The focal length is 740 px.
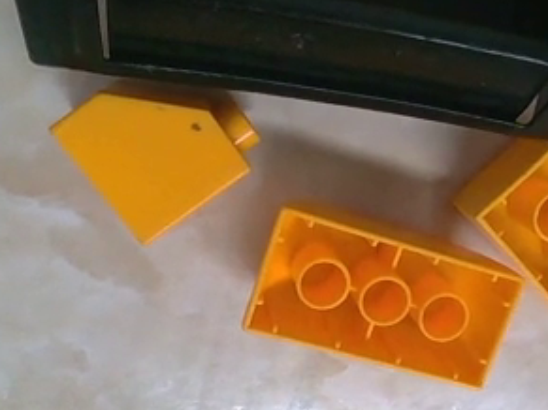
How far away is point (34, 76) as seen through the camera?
18.1 cm

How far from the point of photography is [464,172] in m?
0.195

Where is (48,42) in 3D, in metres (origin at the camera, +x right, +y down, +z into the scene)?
(-0.043, -0.031, 0.145)

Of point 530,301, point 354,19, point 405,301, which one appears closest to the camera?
point 354,19

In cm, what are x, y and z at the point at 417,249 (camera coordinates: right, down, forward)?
(3.4, 1.0, 17.2)

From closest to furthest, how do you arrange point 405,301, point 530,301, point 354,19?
point 354,19
point 405,301
point 530,301

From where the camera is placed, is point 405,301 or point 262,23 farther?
point 405,301

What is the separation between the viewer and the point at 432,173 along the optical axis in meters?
0.195

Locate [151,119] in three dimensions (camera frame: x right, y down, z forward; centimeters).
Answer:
(-2.5, -1.8, 15.5)

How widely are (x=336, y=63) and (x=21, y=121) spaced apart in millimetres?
81

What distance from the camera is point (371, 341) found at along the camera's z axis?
18.2 cm

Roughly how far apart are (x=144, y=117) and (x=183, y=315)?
0.064m

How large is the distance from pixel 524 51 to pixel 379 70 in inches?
1.13

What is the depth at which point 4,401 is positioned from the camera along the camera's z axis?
19.9 centimetres

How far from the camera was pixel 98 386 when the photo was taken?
0.200m

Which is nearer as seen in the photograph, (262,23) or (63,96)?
(262,23)

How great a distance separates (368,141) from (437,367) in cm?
6.0

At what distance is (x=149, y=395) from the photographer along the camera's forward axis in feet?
0.663

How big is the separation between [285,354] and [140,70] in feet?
0.297

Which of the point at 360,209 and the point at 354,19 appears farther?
the point at 360,209

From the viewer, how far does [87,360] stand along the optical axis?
0.198 metres

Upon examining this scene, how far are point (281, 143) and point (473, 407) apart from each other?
9.6 cm

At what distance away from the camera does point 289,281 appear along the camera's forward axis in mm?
178
